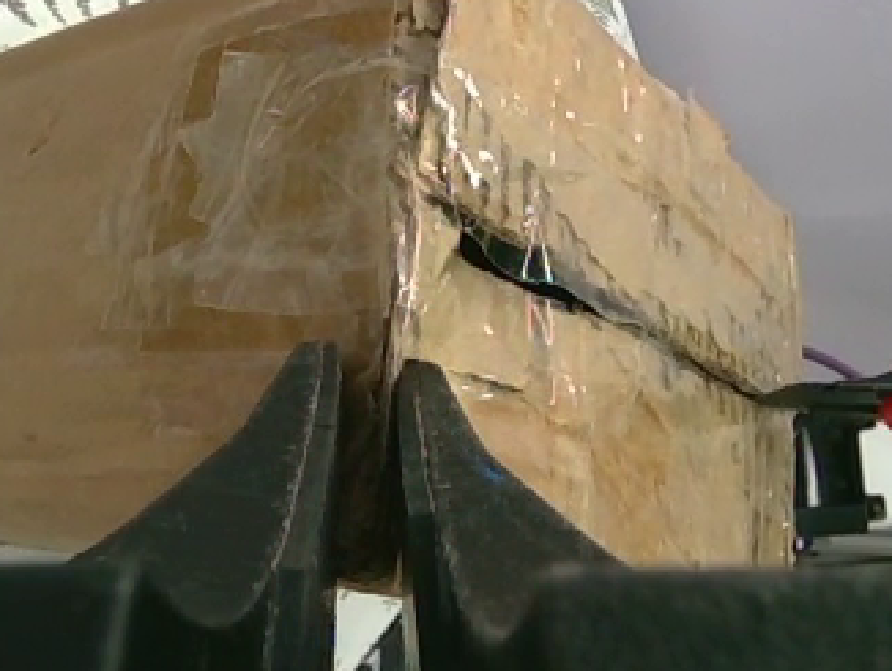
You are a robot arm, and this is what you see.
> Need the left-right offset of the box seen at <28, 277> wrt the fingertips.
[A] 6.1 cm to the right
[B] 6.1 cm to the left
B
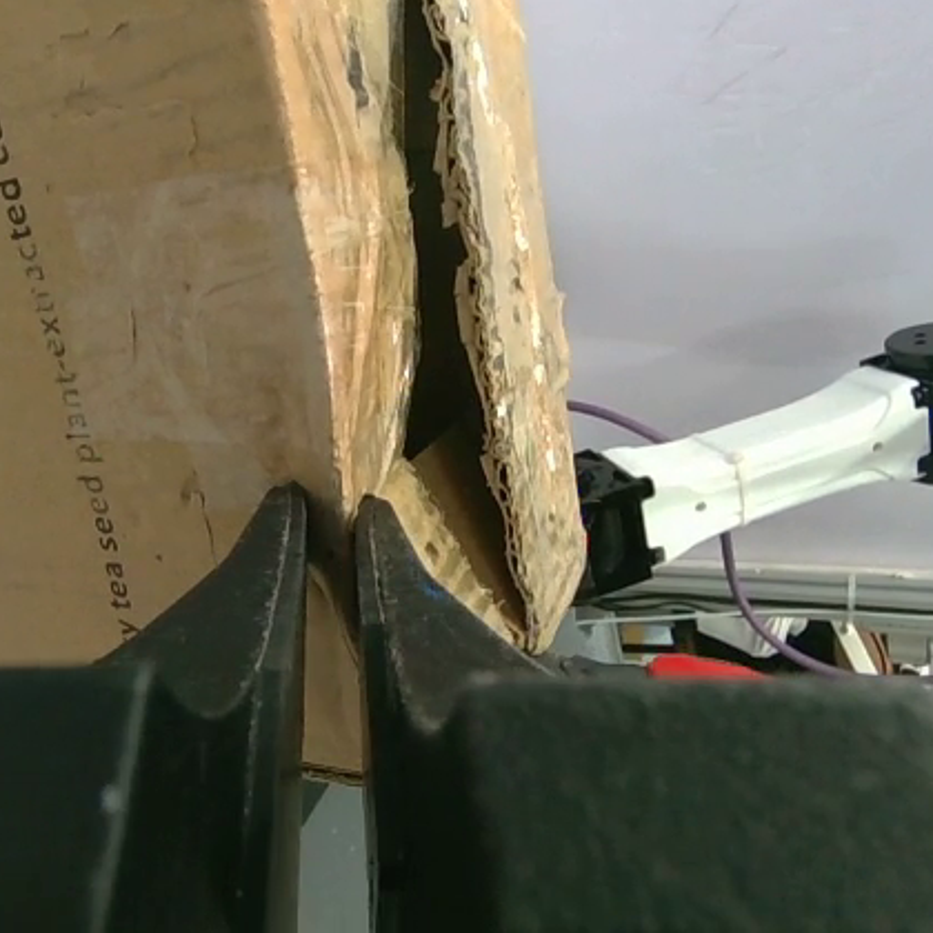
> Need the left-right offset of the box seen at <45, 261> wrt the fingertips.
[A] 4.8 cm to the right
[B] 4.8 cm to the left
B
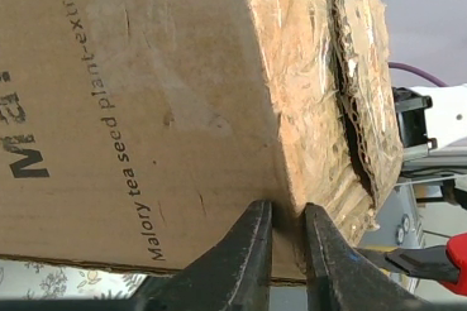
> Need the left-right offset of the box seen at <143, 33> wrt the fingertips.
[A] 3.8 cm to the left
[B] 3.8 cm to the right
A
